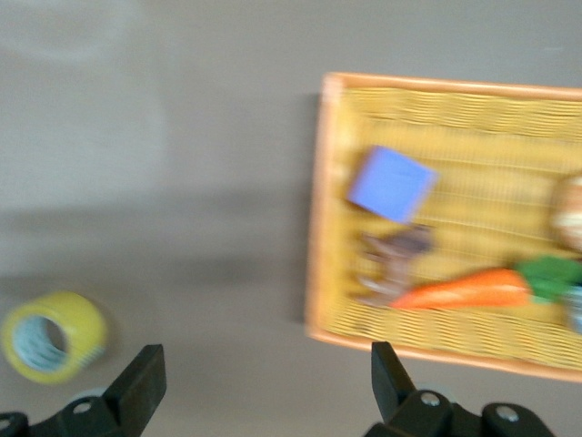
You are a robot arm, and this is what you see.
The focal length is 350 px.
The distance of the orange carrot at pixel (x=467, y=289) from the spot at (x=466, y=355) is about 7.1 centimetres.
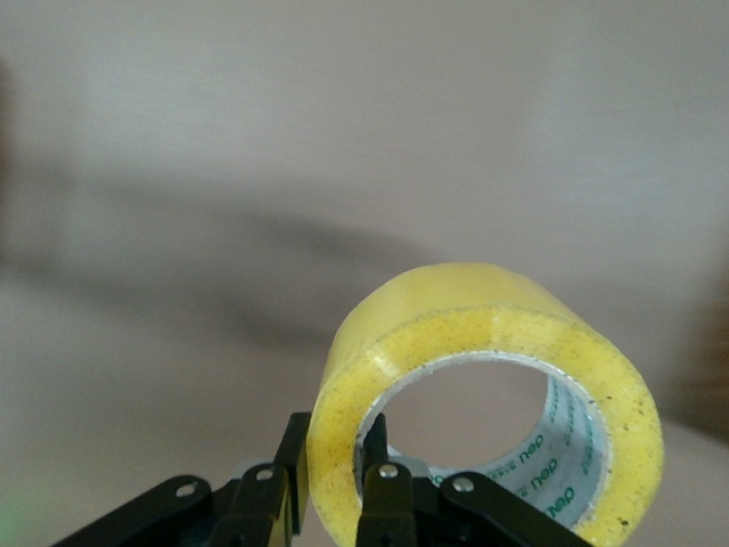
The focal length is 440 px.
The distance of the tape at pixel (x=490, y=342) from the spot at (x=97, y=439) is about 48.8 centimetres.
